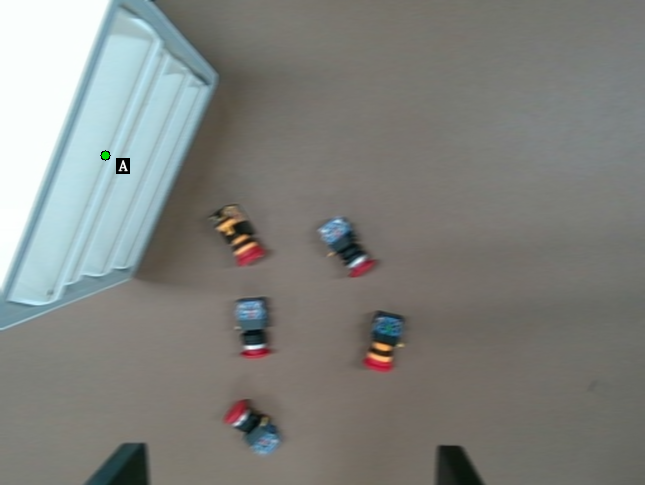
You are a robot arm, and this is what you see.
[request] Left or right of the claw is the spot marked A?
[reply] Going by the photo, left.
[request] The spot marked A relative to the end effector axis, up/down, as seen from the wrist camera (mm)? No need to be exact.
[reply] Go 154 mm up.
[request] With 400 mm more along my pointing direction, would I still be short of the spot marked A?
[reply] Nope.
